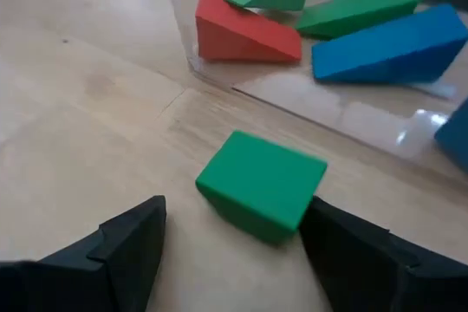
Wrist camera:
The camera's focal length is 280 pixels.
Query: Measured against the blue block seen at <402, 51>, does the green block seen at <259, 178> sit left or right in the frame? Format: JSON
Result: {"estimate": "left"}
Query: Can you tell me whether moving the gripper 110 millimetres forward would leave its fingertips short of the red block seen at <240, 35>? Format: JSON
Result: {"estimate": false}
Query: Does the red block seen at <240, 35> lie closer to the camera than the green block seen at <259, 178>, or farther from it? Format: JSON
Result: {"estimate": "farther"}
